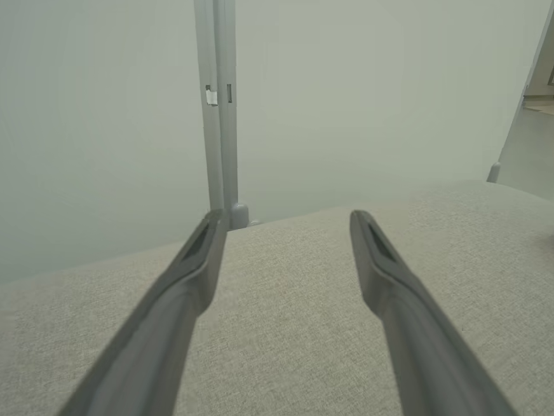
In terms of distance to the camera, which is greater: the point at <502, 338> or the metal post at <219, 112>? the metal post at <219, 112>
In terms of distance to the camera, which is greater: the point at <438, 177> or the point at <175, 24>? the point at <438, 177>
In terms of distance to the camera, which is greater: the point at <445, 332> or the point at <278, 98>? the point at <278, 98>
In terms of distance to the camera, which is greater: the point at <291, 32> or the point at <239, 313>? the point at <291, 32>
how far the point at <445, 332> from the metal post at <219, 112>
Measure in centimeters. approx. 59.8 cm
